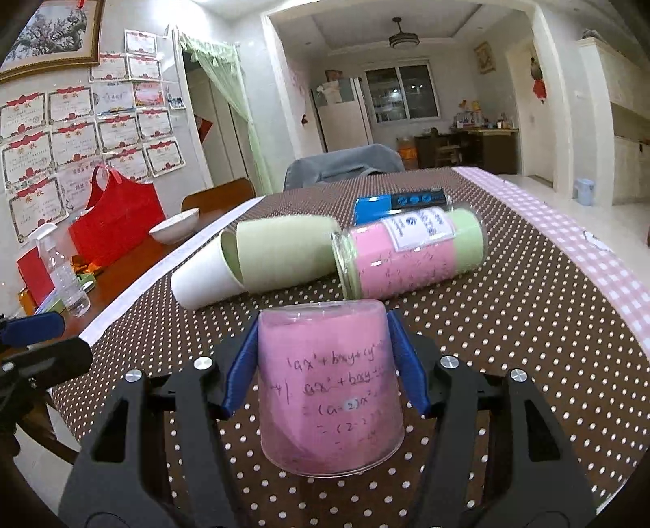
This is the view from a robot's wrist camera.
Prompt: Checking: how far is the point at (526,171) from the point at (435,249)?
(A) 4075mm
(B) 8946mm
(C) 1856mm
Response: (A) 4075mm

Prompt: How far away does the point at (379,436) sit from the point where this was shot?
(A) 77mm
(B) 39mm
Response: (A) 77mm

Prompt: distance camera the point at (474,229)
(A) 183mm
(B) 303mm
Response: (A) 183mm

